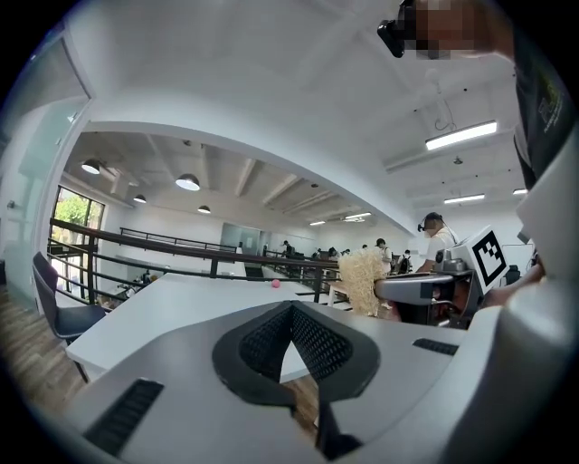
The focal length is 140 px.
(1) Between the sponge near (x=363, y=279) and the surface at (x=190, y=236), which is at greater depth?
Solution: The surface at (x=190, y=236).
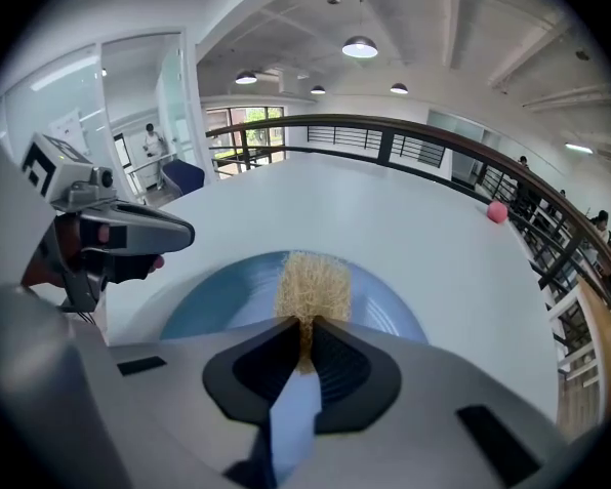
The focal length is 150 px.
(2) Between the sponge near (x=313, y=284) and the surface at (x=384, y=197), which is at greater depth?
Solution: The surface at (x=384, y=197).
